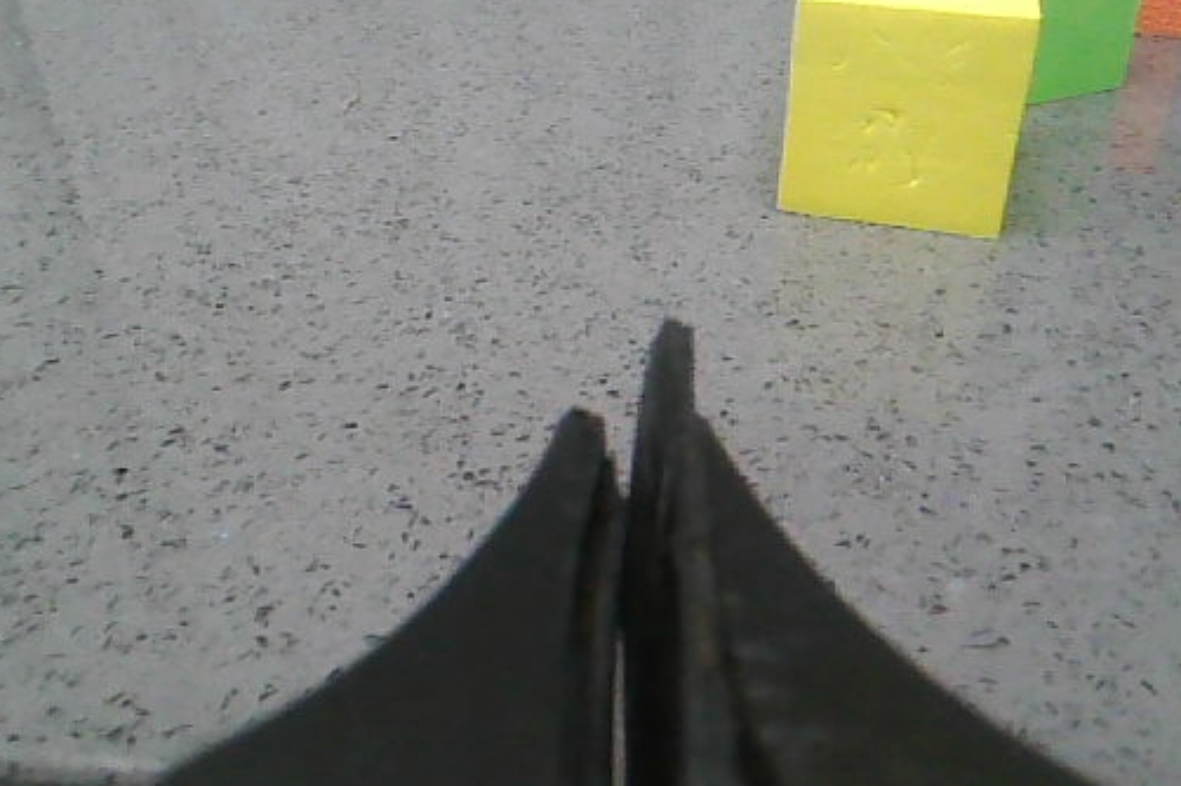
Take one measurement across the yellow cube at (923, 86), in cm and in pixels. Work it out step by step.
Actual size ≈ 5.8 cm
Edges: (792, 72), (1023, 98)
Size in pixels = √((1023 - 792)² + (98 - 72)²) = 232 px
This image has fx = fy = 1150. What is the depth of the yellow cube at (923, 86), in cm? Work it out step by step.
Depth = focal length × actual size / size in pixels = 1150 × 5.8 / 232 = 28.8 cm
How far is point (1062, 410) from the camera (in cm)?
24.3
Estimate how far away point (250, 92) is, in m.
0.390
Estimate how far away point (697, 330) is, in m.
0.267
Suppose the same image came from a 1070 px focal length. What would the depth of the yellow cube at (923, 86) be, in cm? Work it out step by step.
Depth = focal length × actual size / size in pixels = 1070 × 5.8 / 232 = 26.8 cm
